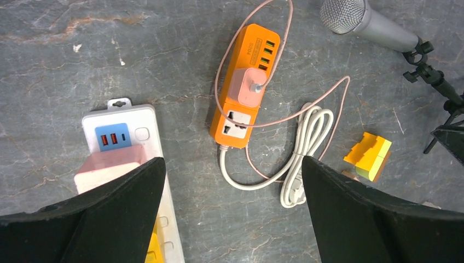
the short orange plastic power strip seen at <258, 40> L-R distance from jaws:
right: 3 cm
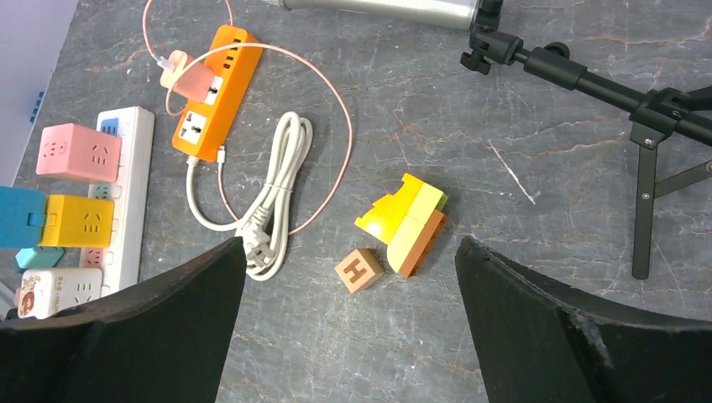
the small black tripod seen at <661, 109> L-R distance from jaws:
right: 20 cm
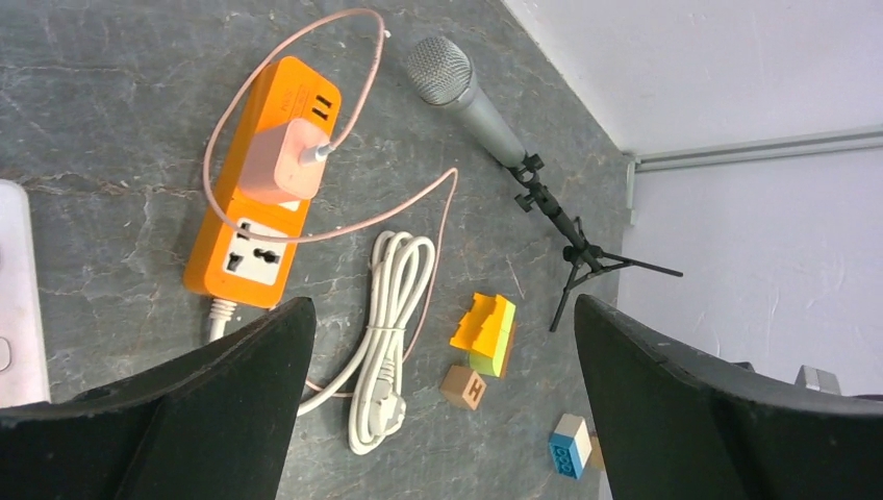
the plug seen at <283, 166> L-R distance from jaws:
left: 8 cm
